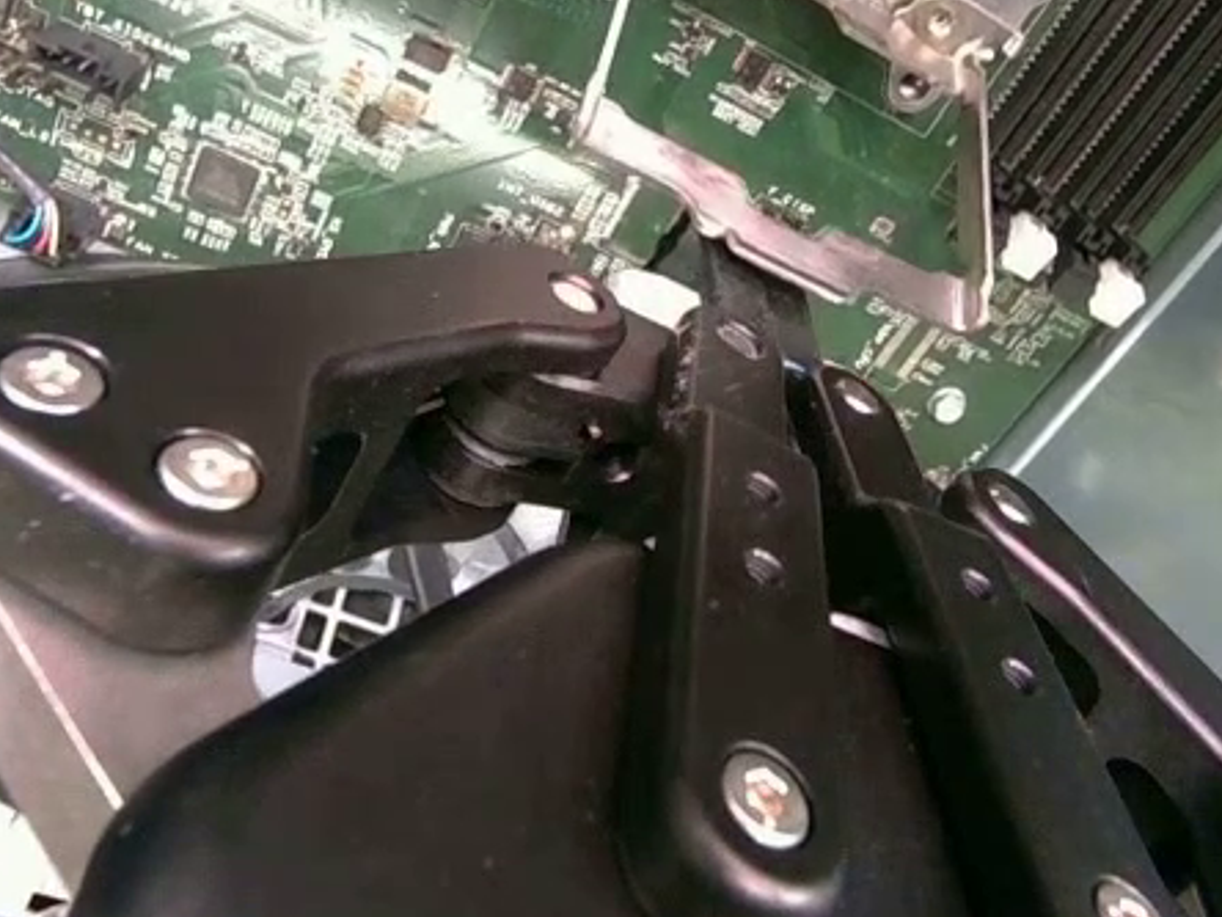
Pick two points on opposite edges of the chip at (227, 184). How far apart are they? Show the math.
Real span ~ 1.2 cm
Edge pixels: (190, 172), (255, 194)
Span in pixels = sqrt((255 - 190)**2 + (194 - 172)**2) = 69 px
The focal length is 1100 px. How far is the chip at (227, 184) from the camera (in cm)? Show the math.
Distance from the camera = focal length * real span / span in pixels = 1100 * 1.2 / 69 = 19.1 cm
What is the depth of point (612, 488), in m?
0.112
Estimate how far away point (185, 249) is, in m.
0.203
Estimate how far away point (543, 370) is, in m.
0.107
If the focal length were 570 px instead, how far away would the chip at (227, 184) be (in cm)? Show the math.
Distance from the camera = focal length * real span / span in pixels = 570 * 1.2 / 69 = 9.9 cm
